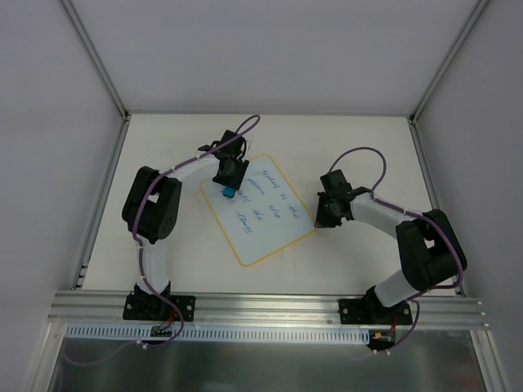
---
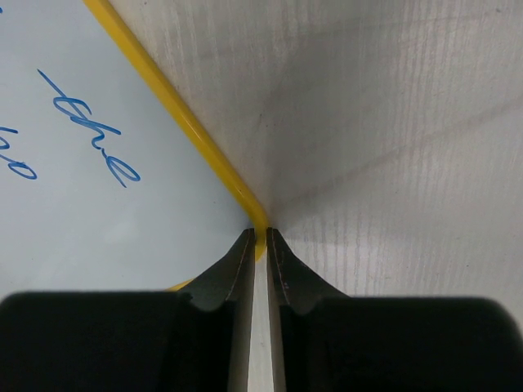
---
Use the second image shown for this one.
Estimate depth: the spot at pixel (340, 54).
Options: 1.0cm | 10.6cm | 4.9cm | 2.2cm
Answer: 10.6cm
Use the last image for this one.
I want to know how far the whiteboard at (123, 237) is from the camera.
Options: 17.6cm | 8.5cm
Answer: 17.6cm
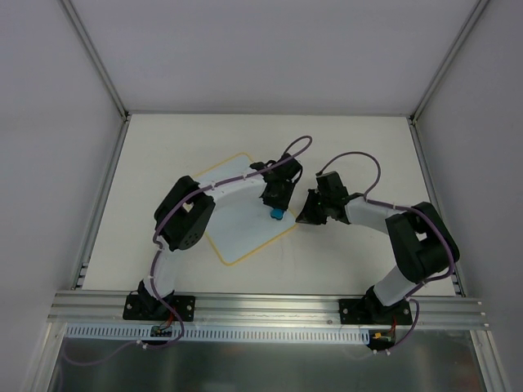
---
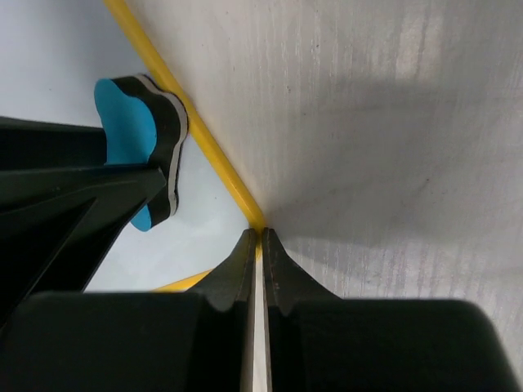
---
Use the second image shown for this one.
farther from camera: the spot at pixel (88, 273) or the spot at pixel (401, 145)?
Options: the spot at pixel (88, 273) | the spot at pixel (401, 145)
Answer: the spot at pixel (88, 273)
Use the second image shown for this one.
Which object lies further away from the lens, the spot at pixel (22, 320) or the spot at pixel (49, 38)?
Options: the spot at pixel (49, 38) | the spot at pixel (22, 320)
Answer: the spot at pixel (49, 38)
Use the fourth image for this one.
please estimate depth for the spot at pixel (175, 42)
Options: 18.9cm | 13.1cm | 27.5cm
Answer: 13.1cm
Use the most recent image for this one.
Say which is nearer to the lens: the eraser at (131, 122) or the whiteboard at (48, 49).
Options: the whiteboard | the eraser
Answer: the eraser
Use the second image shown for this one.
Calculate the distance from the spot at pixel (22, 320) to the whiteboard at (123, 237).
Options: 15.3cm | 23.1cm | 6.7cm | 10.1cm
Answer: 15.3cm
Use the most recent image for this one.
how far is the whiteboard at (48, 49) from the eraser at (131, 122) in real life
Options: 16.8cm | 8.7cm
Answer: 8.7cm
